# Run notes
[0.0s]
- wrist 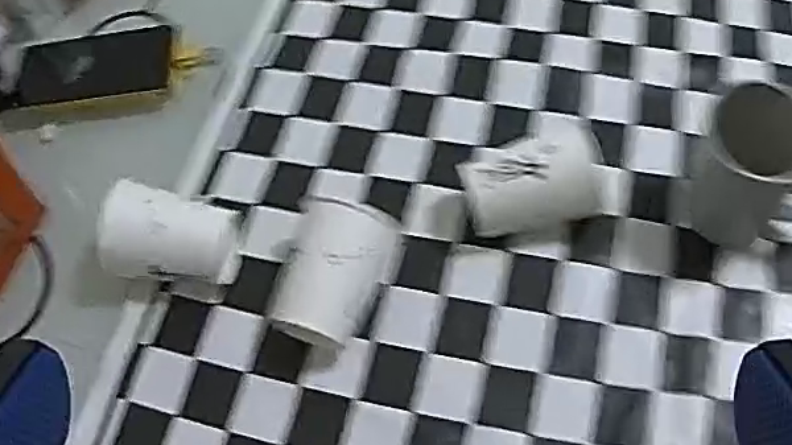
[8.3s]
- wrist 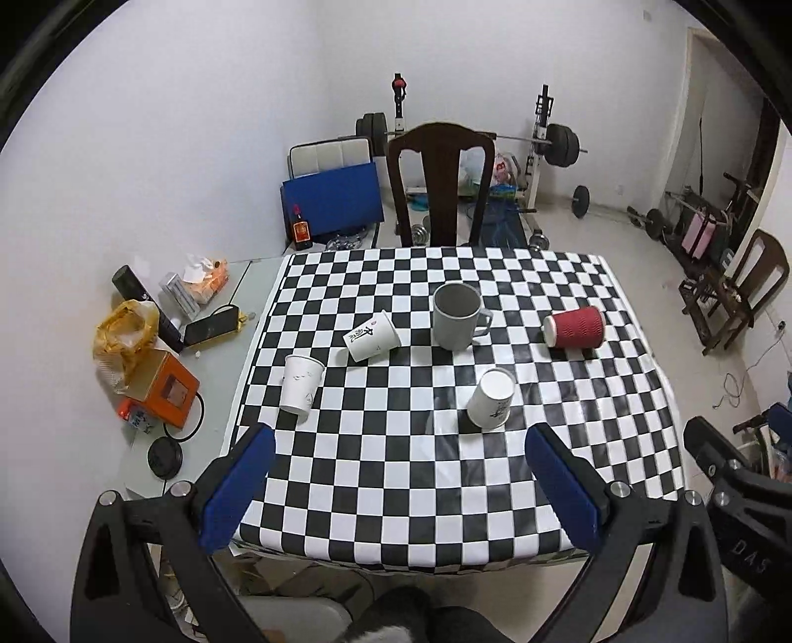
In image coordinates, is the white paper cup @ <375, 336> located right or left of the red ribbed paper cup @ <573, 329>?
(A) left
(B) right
A
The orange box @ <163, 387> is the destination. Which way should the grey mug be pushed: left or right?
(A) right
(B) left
B
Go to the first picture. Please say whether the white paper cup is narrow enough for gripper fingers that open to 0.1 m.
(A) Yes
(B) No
A
